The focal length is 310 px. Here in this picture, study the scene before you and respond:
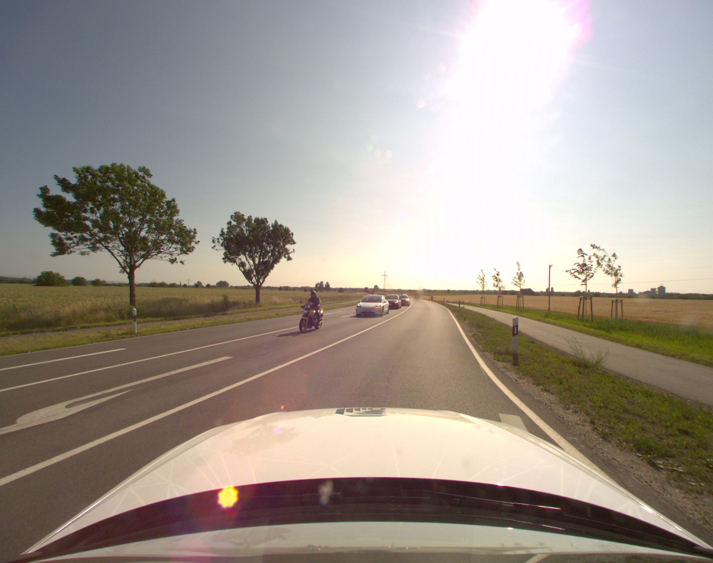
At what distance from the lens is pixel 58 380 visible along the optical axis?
5222 millimetres

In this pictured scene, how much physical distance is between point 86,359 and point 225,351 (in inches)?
116

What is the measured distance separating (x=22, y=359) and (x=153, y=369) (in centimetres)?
396

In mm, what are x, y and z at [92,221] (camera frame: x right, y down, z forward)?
(-14883, -3304, 17475)

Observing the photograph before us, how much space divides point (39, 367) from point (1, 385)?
55.6 inches

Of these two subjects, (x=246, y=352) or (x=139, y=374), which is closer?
(x=139, y=374)

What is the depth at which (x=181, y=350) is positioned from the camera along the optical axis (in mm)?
8036

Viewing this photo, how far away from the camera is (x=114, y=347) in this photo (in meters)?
8.83

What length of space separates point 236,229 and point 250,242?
433cm

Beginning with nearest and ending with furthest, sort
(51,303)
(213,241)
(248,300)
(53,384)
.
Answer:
(53,384) → (51,303) → (213,241) → (248,300)

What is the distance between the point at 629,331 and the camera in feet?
49.0

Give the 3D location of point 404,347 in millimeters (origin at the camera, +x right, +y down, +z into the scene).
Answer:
(1347, 1856, 8577)

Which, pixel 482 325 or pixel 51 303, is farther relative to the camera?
pixel 51 303

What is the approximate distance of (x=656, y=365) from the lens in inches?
306

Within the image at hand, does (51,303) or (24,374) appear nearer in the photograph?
(24,374)

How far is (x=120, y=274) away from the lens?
63.8 ft

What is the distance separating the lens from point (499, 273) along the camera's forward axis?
148 feet

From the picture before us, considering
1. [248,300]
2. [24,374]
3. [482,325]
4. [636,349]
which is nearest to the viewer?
[24,374]

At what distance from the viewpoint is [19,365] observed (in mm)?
6529

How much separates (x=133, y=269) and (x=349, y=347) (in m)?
18.6

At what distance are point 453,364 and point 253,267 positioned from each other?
29.2 m

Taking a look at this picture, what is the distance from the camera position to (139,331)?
41.3 feet

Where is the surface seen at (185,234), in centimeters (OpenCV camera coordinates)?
(-1197, -325, 2167)
